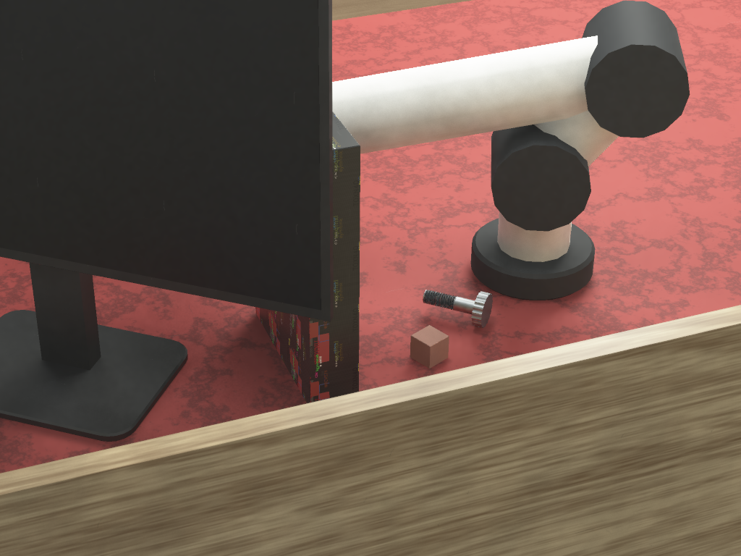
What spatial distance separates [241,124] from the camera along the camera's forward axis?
1341 mm

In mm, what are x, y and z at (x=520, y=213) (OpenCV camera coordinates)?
(162, -70, 1653)

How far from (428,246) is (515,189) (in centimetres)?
19.1

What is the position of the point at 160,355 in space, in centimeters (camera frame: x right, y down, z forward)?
(-21.8, 8.1, 159.0)

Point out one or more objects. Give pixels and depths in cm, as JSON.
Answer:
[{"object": "bolt", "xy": [463, 305], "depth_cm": 165.1}]

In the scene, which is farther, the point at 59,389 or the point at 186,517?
the point at 59,389

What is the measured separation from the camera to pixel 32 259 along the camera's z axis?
4.925 feet

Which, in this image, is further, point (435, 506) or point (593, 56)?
point (593, 56)

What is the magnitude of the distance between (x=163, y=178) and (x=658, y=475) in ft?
1.777

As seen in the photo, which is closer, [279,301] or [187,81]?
[187,81]

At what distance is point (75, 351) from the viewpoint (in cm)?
156.0

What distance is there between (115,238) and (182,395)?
0.191m

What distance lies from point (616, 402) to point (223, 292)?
0.497m

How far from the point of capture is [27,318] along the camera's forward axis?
164.6cm

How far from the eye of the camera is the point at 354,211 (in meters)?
1.426

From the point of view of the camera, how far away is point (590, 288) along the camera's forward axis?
1.725 m

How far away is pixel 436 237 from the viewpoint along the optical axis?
1.814 metres

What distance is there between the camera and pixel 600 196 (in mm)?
1901
